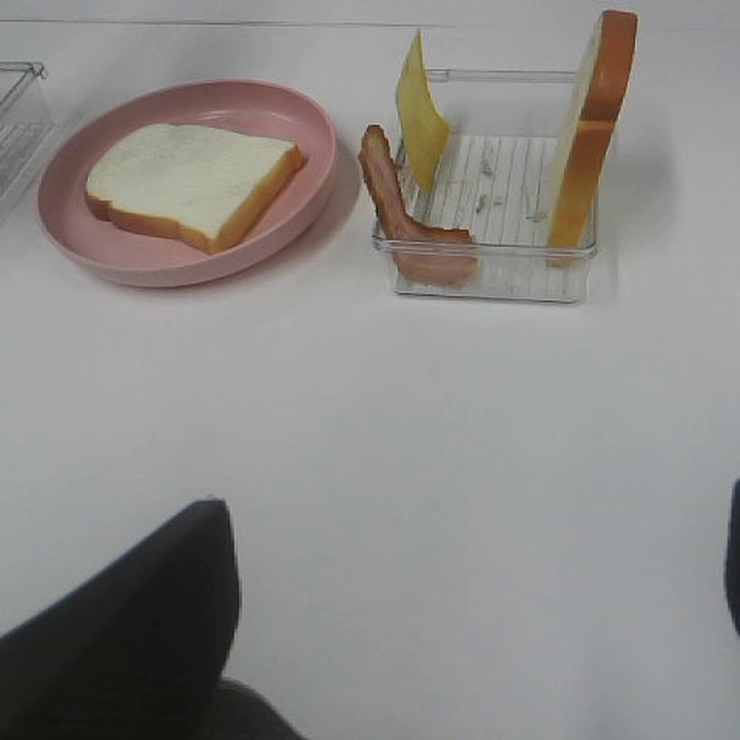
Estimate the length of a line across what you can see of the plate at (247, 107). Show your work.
Physical size ≈ 19.9 cm
Opposite edges: (40, 221), (335, 147)
Apparent size = √((335 - 40)² + (221 - 147)²) = 304 px
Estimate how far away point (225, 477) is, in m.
0.410
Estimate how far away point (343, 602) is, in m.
0.362
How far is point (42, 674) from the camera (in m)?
0.073
